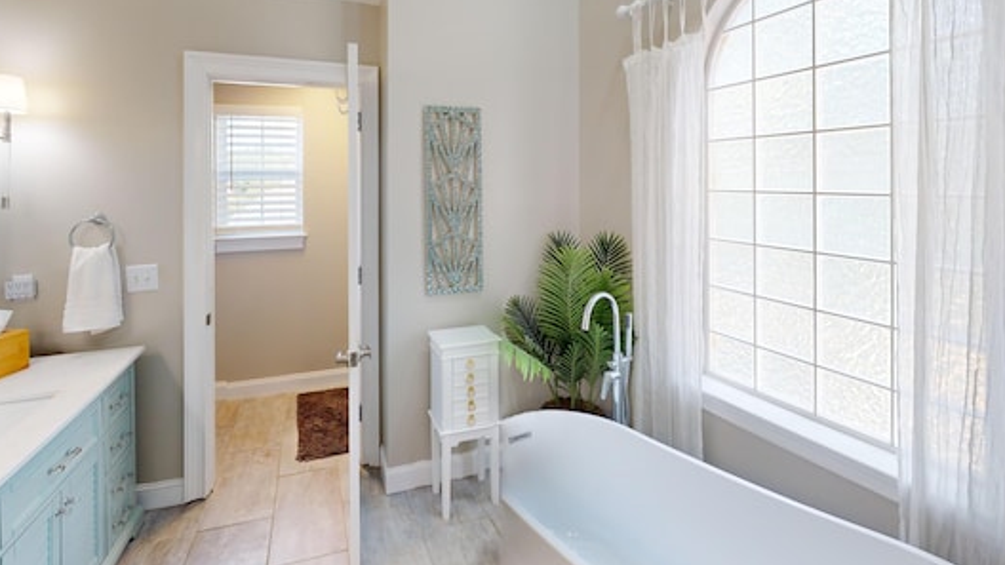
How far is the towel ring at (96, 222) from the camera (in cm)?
215.0
